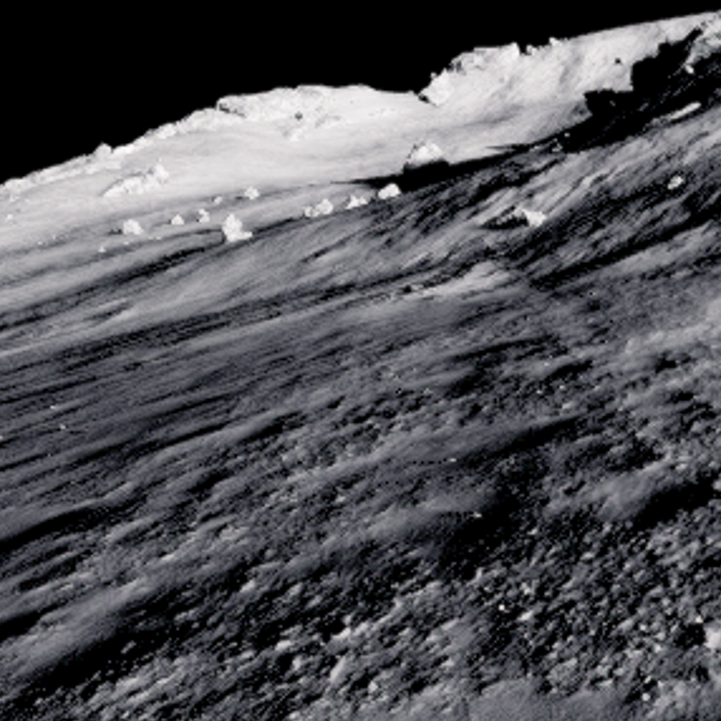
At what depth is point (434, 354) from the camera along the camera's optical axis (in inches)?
434

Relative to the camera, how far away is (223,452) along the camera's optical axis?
828 centimetres

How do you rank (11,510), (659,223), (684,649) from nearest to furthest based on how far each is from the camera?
(684,649), (11,510), (659,223)

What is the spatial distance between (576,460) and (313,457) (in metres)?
2.53

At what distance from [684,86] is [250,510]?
45.6 m

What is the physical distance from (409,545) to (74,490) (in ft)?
14.3

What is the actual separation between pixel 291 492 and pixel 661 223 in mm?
15569

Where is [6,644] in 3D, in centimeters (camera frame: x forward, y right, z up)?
(513, -198, -155)

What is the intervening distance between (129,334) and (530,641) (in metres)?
22.9

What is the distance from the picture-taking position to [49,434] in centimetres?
1167

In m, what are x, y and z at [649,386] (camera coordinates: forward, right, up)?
(7.35, 2.68, -0.22)

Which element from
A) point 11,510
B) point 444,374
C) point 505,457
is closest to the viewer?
point 505,457

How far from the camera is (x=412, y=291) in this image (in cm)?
1983

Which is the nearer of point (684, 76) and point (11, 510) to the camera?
point (11, 510)

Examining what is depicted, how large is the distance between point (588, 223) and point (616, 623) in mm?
20293

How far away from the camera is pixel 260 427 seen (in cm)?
892

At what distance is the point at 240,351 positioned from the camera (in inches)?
609

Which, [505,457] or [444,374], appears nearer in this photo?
[505,457]

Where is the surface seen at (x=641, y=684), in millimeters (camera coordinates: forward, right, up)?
(3180, 1075, -1196)

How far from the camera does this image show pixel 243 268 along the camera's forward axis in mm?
33300

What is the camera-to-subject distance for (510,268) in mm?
20921

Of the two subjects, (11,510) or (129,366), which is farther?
(129,366)

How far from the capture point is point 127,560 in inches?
238
